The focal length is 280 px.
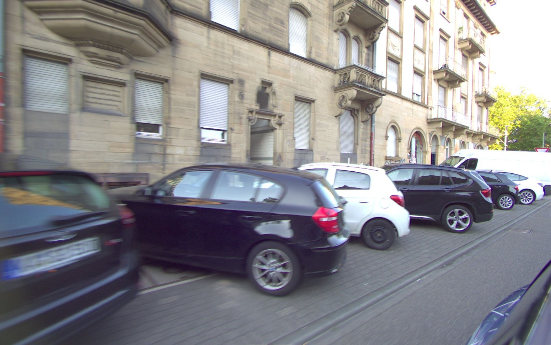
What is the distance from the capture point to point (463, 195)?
6.59 meters

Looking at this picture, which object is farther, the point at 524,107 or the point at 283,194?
the point at 524,107

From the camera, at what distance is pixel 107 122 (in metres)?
7.37

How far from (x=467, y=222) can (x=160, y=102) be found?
871 cm

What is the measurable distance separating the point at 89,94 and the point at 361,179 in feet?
22.7

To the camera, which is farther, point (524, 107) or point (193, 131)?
point (524, 107)

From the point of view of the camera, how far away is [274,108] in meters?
11.0

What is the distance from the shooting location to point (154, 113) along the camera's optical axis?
8.37m

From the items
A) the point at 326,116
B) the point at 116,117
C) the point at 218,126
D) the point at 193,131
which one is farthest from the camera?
the point at 326,116

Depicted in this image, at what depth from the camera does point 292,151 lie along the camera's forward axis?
1166cm

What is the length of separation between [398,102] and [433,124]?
488cm

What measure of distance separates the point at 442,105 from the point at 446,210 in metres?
15.6

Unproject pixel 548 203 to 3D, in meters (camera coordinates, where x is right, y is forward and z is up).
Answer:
(12.50, 12.85, -1.51)

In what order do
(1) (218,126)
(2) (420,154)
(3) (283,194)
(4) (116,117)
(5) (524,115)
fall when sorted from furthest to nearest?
1. (5) (524,115)
2. (2) (420,154)
3. (1) (218,126)
4. (4) (116,117)
5. (3) (283,194)

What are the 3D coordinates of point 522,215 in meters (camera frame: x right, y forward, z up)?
(8.32, 9.48, -1.46)

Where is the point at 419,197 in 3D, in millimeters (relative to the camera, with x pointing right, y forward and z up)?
(3571, 6888, -649)

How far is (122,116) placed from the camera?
7605 mm

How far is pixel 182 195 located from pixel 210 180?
0.74 metres

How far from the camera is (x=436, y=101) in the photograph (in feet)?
69.2

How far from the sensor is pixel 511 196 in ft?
35.2

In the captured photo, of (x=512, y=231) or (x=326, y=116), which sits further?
(x=326, y=116)

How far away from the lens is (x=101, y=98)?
744cm

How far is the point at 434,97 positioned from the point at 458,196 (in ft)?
55.3
